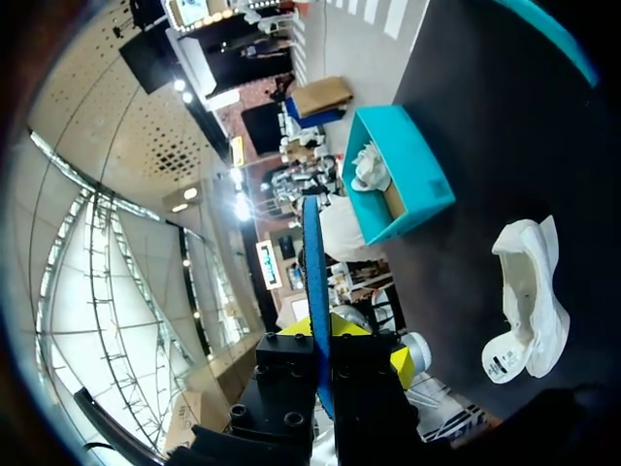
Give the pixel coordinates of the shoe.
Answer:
(529, 302)

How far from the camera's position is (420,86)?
0.339 meters

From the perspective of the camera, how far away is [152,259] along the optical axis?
3955 mm

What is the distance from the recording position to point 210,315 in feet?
17.361

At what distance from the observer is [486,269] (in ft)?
1.100

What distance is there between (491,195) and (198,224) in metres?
6.969

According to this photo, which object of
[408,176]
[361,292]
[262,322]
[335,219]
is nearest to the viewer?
[408,176]

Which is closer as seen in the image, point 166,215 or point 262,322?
point 166,215

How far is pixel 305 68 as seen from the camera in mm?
3671

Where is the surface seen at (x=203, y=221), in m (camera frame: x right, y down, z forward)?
(-3.935, -0.553, 5.807)

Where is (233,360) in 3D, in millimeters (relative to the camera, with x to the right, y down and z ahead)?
(-2877, 3851, 5170)

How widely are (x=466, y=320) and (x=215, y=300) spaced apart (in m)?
6.859

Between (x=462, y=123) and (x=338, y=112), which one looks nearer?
(x=462, y=123)

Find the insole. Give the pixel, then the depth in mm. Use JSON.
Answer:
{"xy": [312, 273], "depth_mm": 91}

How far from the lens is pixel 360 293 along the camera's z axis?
2.618 meters

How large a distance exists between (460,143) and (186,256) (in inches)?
261.24

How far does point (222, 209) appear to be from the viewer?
627.7 centimetres

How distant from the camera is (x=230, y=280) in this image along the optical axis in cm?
639.2

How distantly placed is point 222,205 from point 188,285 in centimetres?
288.5
